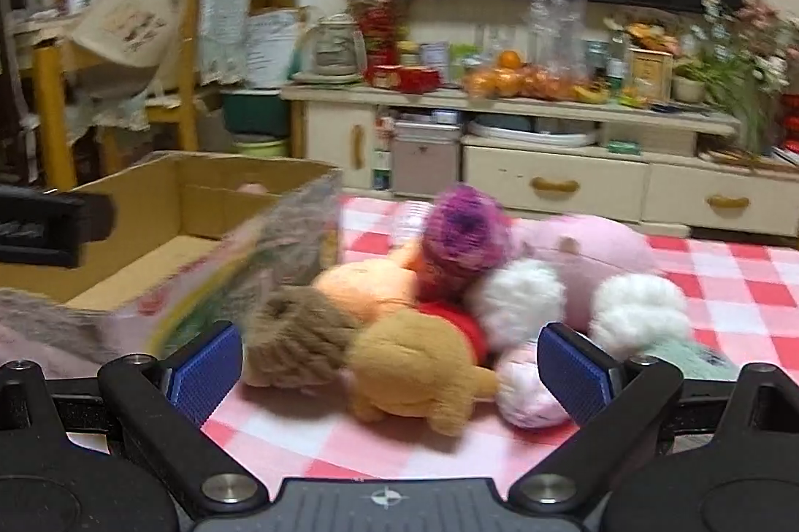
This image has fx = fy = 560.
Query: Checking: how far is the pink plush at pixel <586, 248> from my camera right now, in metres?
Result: 0.326 metres.
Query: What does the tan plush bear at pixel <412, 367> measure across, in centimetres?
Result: 5.3 centimetres.
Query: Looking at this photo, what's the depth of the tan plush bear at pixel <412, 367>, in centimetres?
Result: 25.6 centimetres.
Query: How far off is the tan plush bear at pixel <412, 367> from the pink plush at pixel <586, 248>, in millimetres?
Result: 139 millimetres.
